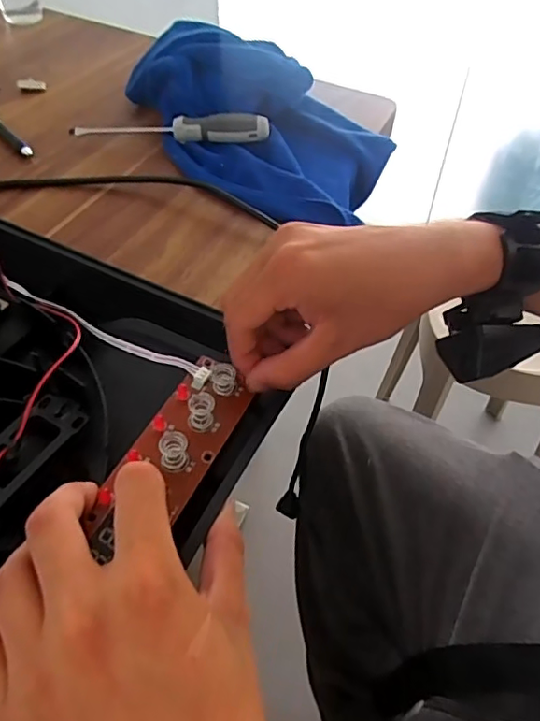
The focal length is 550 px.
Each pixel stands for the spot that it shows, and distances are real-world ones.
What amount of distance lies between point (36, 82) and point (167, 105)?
0.168 metres

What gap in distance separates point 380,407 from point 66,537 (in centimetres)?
43.1

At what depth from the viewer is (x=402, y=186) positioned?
4.899 feet

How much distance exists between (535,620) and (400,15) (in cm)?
104.5

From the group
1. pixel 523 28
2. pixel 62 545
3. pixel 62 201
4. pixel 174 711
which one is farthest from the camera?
pixel 523 28

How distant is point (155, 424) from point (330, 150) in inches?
14.29

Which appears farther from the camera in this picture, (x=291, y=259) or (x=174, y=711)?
(x=291, y=259)

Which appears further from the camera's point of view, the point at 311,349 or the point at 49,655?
the point at 311,349

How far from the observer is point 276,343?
313mm

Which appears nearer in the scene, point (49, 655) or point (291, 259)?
point (49, 655)

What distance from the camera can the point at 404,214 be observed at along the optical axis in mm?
1567

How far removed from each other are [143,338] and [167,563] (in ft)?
0.601

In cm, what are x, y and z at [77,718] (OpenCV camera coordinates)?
(-5.8, 11.0, 18.4)

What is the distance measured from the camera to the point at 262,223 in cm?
45.6

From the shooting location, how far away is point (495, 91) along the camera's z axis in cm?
118.4

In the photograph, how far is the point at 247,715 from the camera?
195 millimetres

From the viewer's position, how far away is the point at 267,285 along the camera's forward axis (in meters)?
0.265

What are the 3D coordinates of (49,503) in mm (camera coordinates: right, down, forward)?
(-86, 55, 230)

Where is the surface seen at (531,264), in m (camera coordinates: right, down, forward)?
(0.146, -0.055, 0.290)

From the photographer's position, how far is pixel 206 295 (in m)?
0.413

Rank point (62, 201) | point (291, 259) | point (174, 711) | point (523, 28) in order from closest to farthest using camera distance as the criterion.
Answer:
point (174, 711), point (291, 259), point (62, 201), point (523, 28)

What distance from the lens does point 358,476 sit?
0.549m
